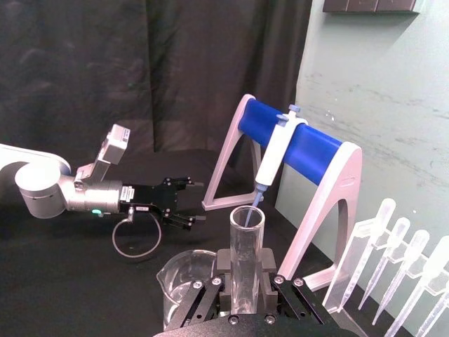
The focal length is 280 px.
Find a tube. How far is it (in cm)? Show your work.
Position in the image: (247, 239)
Edges: (231, 259), (260, 259)
Size in pixels = 260 − 231 = 29 px
Real size ≈ 1.5 cm
Distance = focal length × real size / size in pixels = 280 × 1.5 / 29 = 14.5 cm
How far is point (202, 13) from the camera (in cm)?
78.2
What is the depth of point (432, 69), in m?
0.60
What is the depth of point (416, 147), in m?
0.65
